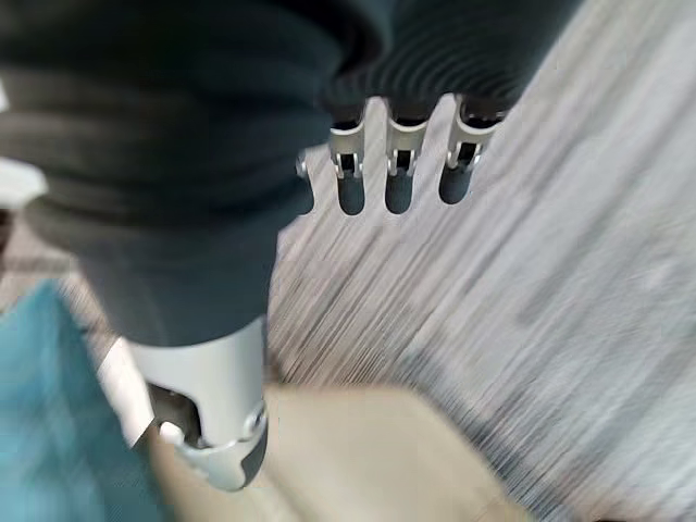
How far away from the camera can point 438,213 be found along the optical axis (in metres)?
0.790

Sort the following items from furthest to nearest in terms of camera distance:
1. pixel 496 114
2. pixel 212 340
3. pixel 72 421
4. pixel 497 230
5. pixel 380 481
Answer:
pixel 497 230, pixel 380 481, pixel 72 421, pixel 496 114, pixel 212 340

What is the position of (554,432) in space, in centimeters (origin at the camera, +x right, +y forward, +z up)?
(36.4, 56.6, -25.3)

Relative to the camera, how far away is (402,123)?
140 millimetres

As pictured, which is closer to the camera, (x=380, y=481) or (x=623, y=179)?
(x=380, y=481)

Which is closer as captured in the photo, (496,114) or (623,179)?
(496,114)

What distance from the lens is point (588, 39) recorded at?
0.653 metres

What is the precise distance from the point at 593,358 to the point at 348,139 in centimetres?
61.5

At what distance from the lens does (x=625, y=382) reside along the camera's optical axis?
521 mm

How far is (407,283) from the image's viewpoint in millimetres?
805

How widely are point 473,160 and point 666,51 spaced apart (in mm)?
720

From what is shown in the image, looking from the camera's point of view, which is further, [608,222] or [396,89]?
[608,222]

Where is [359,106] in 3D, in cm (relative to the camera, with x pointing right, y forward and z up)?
(1.0, 11.9, 5.9)

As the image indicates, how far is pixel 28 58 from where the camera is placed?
38 mm

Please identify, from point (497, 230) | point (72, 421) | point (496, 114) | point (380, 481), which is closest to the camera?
point (496, 114)

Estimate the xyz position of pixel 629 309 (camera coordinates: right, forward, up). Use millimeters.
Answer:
(463, 537, -49)

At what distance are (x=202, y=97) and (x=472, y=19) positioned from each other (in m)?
0.051

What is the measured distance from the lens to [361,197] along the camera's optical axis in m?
0.184

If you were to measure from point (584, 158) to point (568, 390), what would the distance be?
1.343 ft

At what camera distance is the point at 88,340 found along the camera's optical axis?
362 mm

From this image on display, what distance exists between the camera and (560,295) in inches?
23.72

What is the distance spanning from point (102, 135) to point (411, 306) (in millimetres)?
778

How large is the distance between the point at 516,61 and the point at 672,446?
25.79 inches
